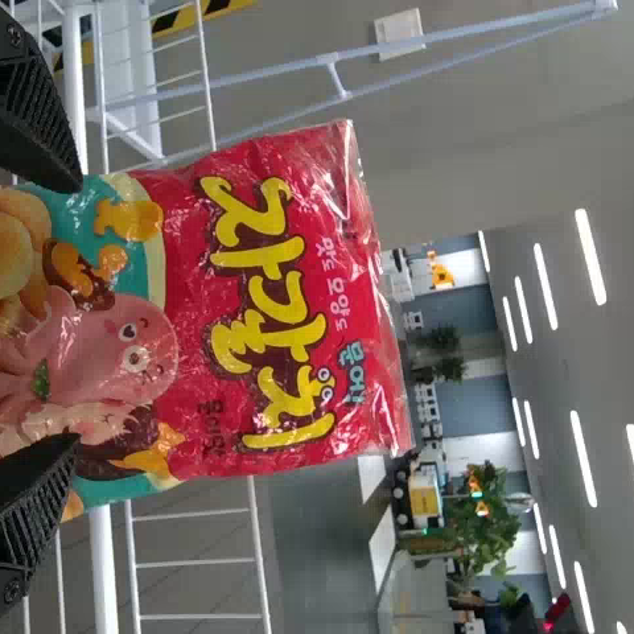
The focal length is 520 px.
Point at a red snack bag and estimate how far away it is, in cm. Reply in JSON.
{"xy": [188, 317], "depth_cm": 21.3}
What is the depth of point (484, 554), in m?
7.373
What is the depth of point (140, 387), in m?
0.208
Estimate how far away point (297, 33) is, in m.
1.463
